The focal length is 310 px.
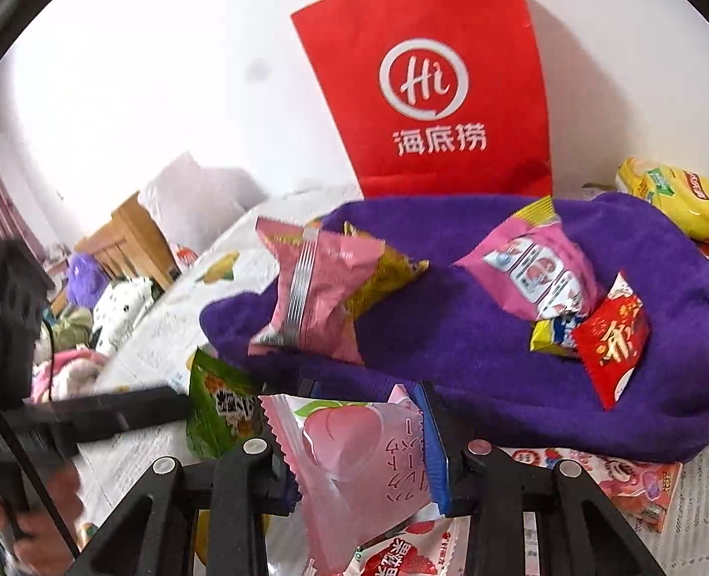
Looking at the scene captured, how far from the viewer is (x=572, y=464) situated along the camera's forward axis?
0.191ft

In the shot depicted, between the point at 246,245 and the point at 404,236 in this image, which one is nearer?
the point at 404,236

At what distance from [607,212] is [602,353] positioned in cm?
15.9

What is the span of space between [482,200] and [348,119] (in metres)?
0.167

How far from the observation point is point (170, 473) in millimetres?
59

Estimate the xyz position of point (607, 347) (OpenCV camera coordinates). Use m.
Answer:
(0.135, 0.029, 0.122)

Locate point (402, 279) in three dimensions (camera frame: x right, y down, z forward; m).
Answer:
(0.038, -0.007, 0.242)

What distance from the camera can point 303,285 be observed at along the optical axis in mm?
170

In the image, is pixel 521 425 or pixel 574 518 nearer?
pixel 574 518

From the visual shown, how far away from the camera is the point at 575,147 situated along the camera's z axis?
0.294m

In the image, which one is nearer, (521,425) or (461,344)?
(521,425)

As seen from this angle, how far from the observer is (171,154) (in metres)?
0.617

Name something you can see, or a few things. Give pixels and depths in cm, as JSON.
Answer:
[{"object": "red packet", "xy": [612, 344], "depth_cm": 12.1}, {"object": "red paper bag", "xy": [442, 94], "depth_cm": 24.0}, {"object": "purple towel", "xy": [462, 329], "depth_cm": 20.1}, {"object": "pale pink peach packet", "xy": [357, 460], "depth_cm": 8.1}]

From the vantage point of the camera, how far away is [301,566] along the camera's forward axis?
4.42 inches

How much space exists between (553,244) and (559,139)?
0.917 ft

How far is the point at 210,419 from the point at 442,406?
0.132 meters

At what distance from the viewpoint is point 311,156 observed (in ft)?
1.620

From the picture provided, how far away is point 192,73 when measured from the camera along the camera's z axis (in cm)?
43.1
